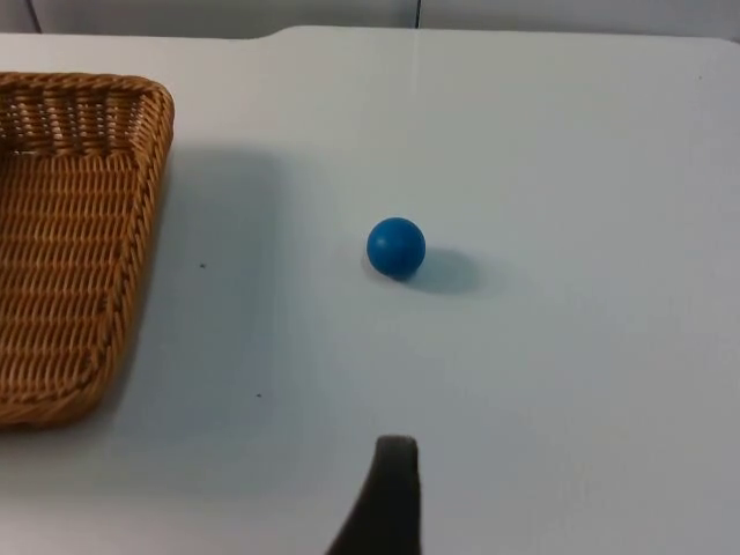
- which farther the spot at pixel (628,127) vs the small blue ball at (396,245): The spot at pixel (628,127).
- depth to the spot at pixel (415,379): 47.1 centimeters.
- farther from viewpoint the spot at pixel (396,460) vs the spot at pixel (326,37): The spot at pixel (326,37).
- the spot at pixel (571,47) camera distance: 73.7 centimeters.
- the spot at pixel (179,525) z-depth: 40.2 centimeters.
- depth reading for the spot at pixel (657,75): 71.2 centimeters.
